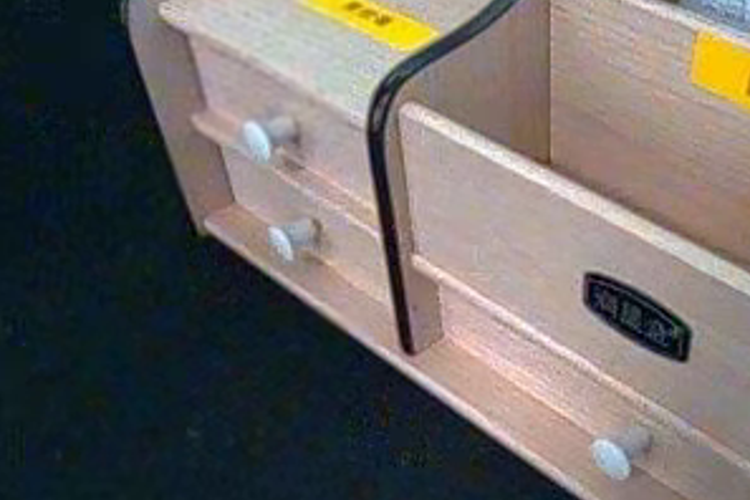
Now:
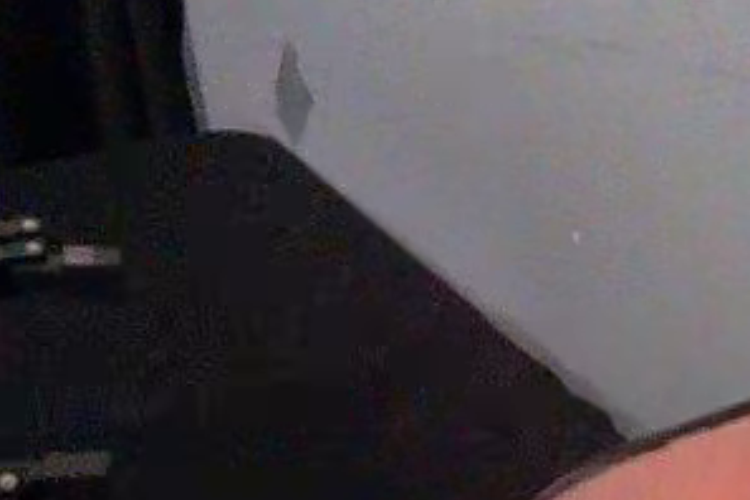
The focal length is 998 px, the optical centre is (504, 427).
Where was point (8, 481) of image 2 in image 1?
out of view
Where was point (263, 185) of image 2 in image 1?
out of view
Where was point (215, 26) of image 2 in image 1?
out of view
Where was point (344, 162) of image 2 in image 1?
out of view
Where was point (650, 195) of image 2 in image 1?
out of view
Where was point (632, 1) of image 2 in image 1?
out of view
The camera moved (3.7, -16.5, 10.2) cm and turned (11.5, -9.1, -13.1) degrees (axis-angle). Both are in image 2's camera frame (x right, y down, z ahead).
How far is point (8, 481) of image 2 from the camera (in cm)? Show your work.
In image 1: out of view, so can't triangulate
Depth ≈ 27.0 cm
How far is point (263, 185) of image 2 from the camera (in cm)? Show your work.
In image 1: out of view, so can't triangulate
Depth ≈ 69.9 cm
